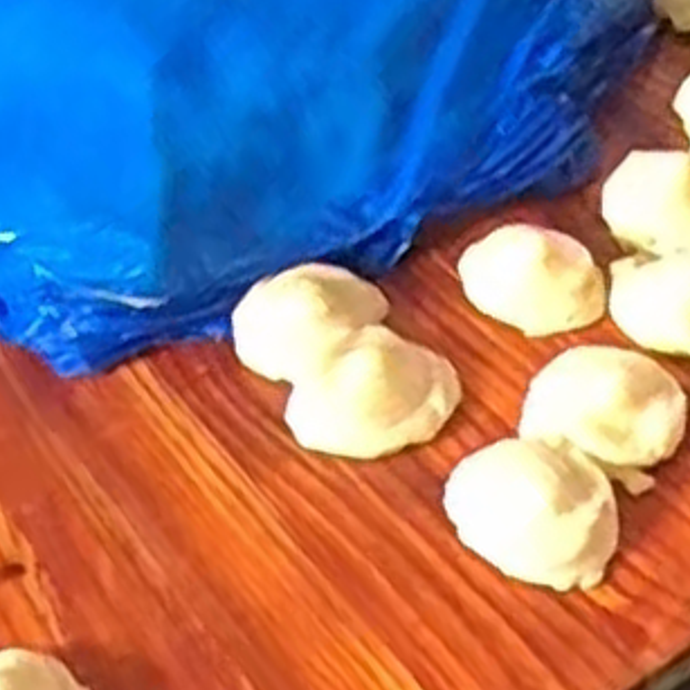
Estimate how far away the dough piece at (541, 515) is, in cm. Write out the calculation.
Opposite edges: (445, 514), (618, 514)
Physical size ≈ 8.7 cm
Size in pixels = 618 − 445 = 173 px
Focal length ≈ 1450 px
Depth = focal length × physical size ÷ size in pixels = 1450 × 8.7 ÷ 173 = 72.9 cm
